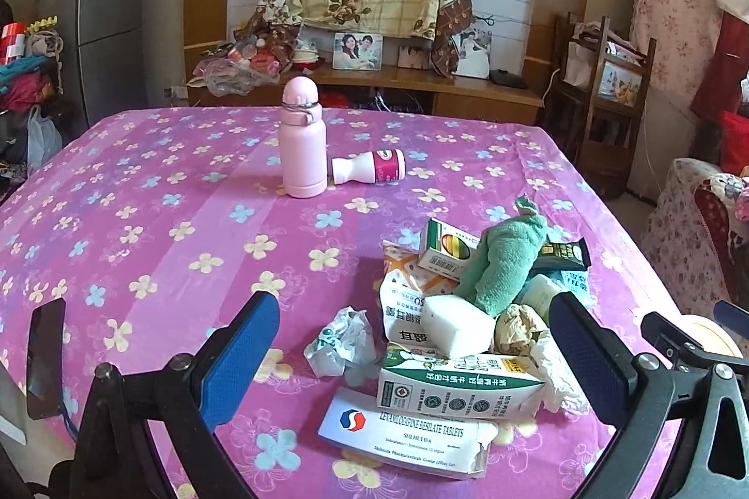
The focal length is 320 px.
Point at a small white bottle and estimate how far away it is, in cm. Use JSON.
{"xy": [370, 167], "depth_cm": 47.3}
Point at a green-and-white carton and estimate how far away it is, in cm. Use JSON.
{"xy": [479, 386], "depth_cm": 18.7}
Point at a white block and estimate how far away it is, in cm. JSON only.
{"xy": [454, 325], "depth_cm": 22.4}
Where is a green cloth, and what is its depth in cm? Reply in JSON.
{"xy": [494, 276], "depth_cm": 26.3}
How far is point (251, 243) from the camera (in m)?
0.35
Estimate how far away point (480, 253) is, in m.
0.30
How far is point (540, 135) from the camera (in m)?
0.79
